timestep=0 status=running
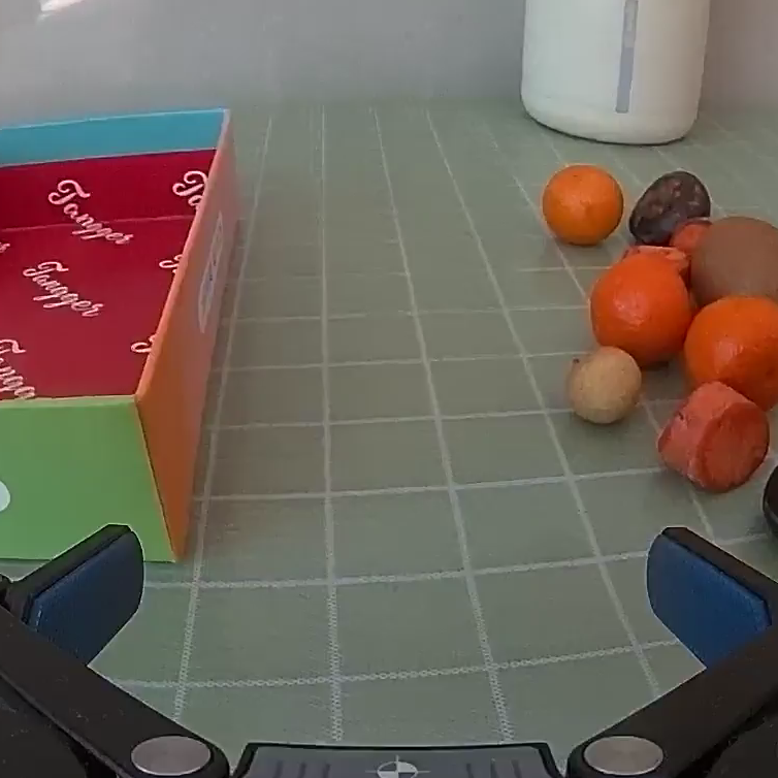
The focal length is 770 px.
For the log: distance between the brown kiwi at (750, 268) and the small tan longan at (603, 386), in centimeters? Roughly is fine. 9
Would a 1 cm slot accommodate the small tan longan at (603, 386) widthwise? no
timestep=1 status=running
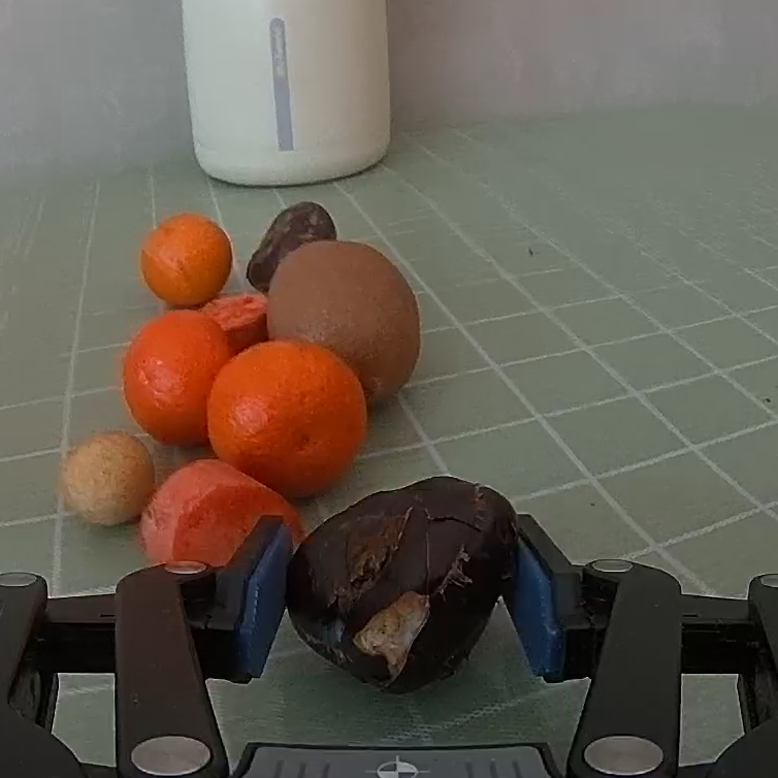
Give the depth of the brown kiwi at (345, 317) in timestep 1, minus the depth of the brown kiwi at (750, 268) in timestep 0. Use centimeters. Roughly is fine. -4
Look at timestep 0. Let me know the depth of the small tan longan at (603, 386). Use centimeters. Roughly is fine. 24
